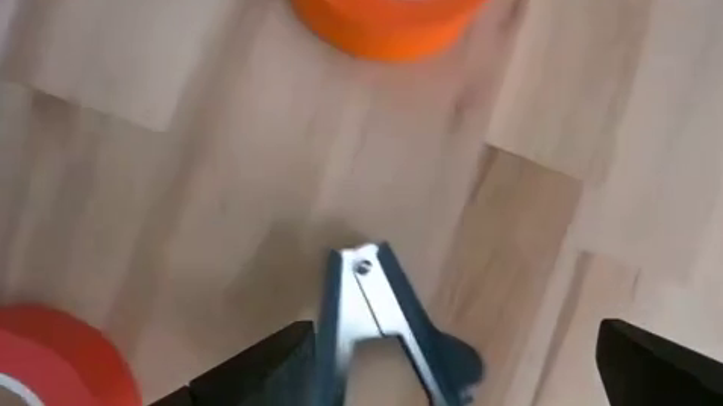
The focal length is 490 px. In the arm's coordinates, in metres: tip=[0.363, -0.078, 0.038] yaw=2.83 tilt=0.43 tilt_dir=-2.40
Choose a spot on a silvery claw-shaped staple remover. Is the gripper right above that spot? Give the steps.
Silvery claw-shaped staple remover: pixel (367, 305)
Spot straight below the gripper: (430, 323)
Offset right in the picture ≈ -0.017 m
Offset up in the picture ≈ 0.005 m
Picture right, in the arm's axes = (cos(yaw), sin(yaw)) = (cos(2.83), sin(2.83)) = (-0.952, 0.307)
Picture up, in the arm's axes = (-sin(yaw), cos(yaw)) = (-0.307, -0.952)
Move = offset right · picture right + offset up · picture up = -0.017 · (-0.952, 0.307) + 0.005 · (-0.307, -0.952) = (0.015, -0.010) m
Goal = tip + move = (0.363, -0.078) + (0.015, -0.010) = (0.378, -0.088) m
Distance to move = √(0.015² + (-0.010)²) = 0.018 m
Lined up (within 0.02 m)? 0.018 < 0.02, so yes
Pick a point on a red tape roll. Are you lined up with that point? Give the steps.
Red tape roll: pixel (8, 379)
Spot straight below the gripper: (430, 323)
Offset right in the picture ≈ -0.101 m
Offset up in the picture ≈ -0.010 m
Picture right, in the arm's axes = (cos(yaw), sin(yaw)) = (cos(2.83), sin(2.83)) = (-0.952, 0.307)
Picture up, in the arm's axes = (-sin(yaw), cos(yaw)) = (-0.307, -0.952)
Move = offset right · picture right + offset up · picture up = -0.101 · (-0.952, 0.307) + (-0.010) · (-0.307, -0.952) = (0.099, -0.021) m
Goal = tip + move = (0.363, -0.078) + (0.099, -0.021) = (0.462, -0.099) m
Distance to move = √(0.099² + (-0.021)²) = 0.101 m
Lined up (within 0.02 m)? 0.101 ≥ 0.02, so no
